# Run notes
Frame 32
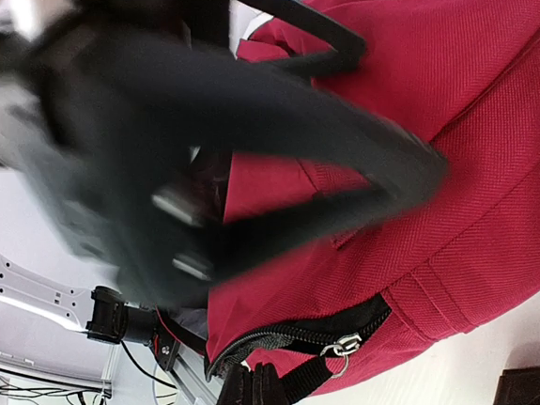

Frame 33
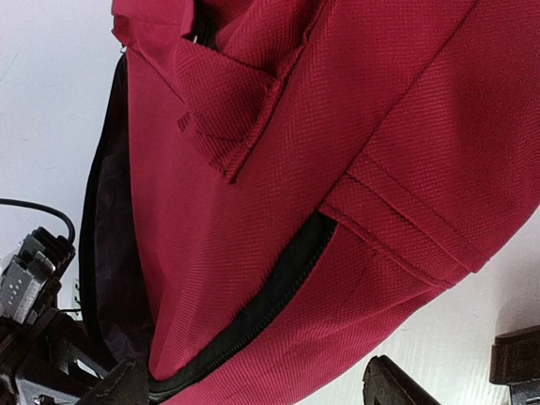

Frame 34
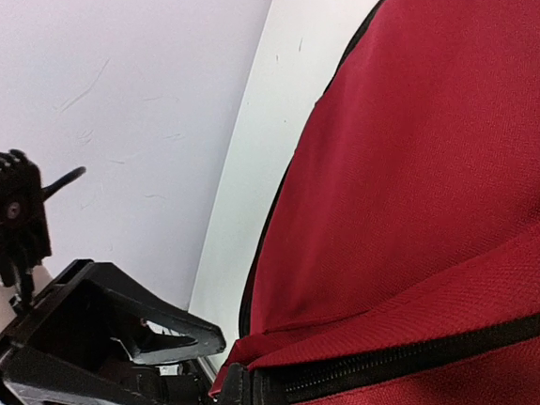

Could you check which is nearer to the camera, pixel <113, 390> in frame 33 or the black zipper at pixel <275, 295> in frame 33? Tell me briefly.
Pixel <113, 390> in frame 33 is nearer the lens.
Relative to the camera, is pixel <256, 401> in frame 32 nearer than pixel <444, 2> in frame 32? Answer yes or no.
Yes
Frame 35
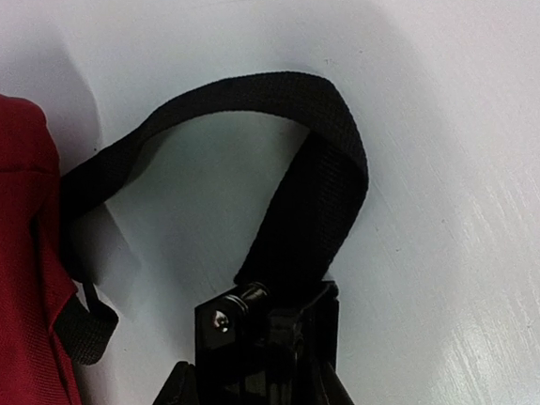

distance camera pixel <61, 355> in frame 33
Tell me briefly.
Roughly 0.164 metres.
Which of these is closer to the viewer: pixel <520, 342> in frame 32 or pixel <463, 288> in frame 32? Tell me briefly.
Should be pixel <463, 288> in frame 32.
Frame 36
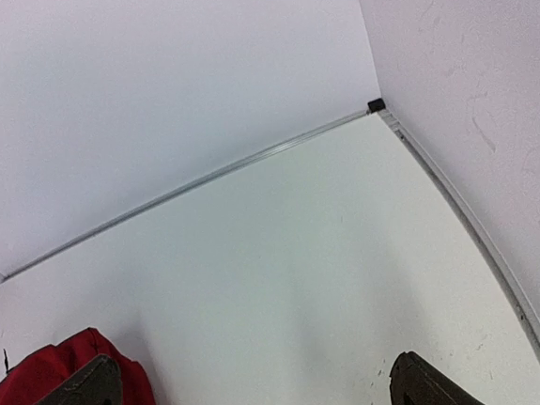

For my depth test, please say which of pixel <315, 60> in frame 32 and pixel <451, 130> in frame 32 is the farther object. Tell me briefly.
Pixel <315, 60> in frame 32 is the farther one.
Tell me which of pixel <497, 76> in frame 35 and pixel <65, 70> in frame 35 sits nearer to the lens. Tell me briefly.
Pixel <497, 76> in frame 35.
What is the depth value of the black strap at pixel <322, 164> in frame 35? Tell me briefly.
About 0.087 metres from the camera.
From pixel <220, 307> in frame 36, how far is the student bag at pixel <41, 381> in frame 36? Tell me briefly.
~0.240 metres
